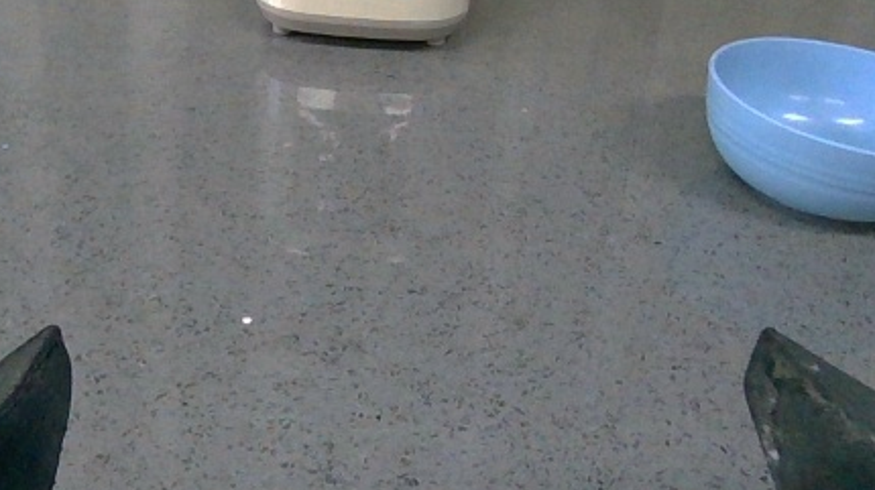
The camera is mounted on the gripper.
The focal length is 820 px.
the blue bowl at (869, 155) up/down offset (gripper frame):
10 cm down
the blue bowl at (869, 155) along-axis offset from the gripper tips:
23 cm
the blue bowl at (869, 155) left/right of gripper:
right
